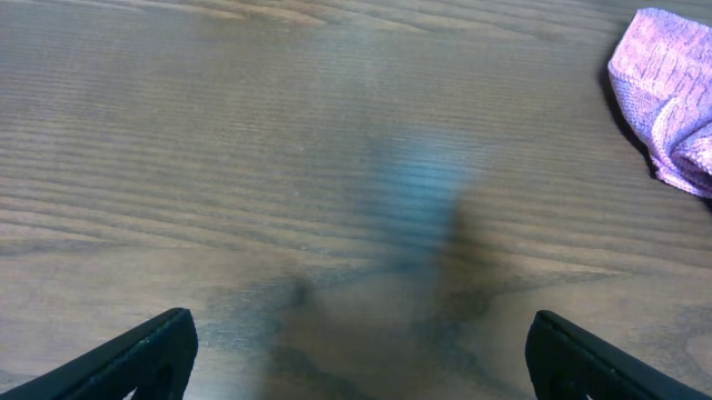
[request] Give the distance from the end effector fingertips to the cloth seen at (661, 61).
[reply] around 29.9cm
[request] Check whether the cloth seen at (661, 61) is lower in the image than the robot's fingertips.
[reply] no
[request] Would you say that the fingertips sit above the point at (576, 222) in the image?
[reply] no
